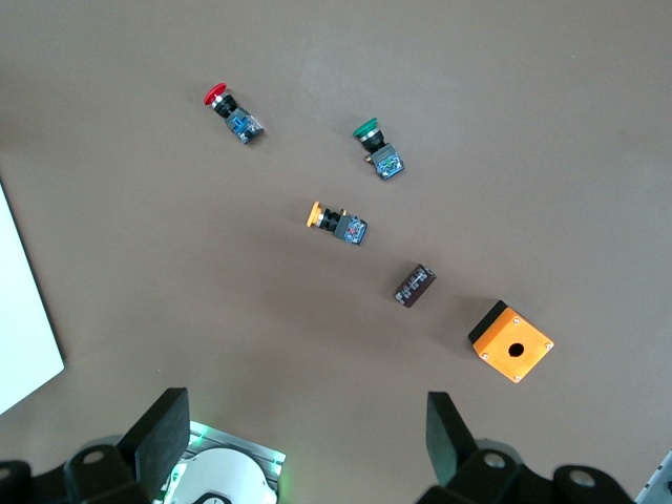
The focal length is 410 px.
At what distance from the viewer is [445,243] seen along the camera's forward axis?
0.59 m

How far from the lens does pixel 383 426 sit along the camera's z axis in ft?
2.19

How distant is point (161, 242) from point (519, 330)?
53.2 cm

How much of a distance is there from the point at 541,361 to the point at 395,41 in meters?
0.52

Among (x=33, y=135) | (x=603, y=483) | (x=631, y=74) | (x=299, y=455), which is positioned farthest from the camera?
(x=299, y=455)

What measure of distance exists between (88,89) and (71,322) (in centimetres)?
36.2

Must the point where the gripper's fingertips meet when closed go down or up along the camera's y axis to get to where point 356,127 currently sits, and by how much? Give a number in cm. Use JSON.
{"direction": "up", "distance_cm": 23.3}

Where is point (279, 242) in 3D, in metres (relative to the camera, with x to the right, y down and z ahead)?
(-0.087, -0.017, 0.603)

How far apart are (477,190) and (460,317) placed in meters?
0.19

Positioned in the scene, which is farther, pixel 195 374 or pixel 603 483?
pixel 195 374

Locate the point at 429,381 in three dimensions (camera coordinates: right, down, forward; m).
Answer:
(0.146, 0.204, 0.646)

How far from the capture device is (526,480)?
103 millimetres

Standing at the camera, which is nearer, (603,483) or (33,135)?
(603,483)

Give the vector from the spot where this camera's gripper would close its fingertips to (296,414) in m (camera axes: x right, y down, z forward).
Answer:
(-0.059, 0.207, 0.508)

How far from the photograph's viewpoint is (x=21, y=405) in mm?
693

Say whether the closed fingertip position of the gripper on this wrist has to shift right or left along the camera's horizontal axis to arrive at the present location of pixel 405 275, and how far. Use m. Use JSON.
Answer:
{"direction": "right", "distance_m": 0.111}

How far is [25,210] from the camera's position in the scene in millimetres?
610

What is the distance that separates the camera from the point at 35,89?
56.7 cm

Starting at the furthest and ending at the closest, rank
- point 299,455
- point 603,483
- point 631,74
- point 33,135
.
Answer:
point 299,455 > point 33,135 > point 631,74 > point 603,483

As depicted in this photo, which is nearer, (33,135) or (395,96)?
(395,96)

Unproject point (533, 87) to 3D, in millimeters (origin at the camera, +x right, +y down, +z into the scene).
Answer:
(260, -221, 537)

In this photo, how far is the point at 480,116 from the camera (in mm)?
548

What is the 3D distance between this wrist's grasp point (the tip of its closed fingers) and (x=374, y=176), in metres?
0.45

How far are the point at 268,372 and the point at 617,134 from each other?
61.6cm

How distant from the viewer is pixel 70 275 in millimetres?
632

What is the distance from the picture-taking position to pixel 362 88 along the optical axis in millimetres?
547

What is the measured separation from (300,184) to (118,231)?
28.9 centimetres
